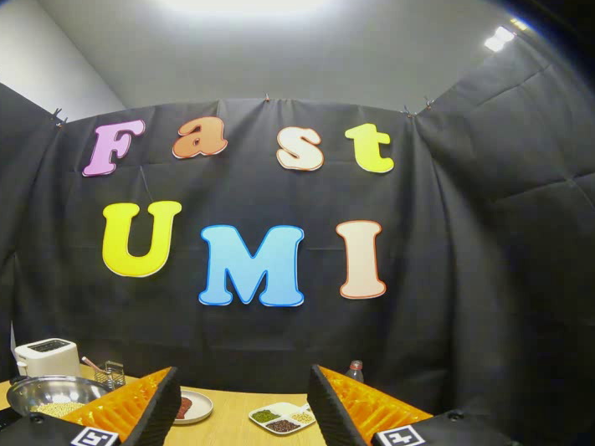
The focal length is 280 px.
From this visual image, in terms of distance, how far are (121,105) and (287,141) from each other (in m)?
2.385

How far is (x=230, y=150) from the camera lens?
1097mm

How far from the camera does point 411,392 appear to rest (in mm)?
739

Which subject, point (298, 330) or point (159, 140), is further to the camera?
point (159, 140)

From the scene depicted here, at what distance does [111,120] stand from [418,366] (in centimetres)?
189.5

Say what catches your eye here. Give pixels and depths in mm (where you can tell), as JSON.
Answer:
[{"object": "bottle", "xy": [354, 369], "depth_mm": 571}, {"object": "pot", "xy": [53, 392], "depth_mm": 316}, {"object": "small wire rack", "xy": [114, 373]}]

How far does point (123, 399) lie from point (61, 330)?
1125 mm

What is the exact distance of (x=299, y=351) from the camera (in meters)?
0.821

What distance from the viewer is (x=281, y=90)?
2470 millimetres

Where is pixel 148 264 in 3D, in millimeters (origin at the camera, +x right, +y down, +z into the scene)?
(-534, 159, 852)

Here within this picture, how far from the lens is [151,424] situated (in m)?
0.064

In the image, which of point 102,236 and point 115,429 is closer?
point 115,429

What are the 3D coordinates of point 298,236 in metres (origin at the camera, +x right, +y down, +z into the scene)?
(0.004, 0.054, 0.966)

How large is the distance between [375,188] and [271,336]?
77.0 centimetres

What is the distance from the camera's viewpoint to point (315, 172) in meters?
1.091

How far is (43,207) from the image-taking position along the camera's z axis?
2.676ft

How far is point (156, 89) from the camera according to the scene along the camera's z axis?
2189 millimetres

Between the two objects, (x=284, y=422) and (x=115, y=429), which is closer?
(x=115, y=429)
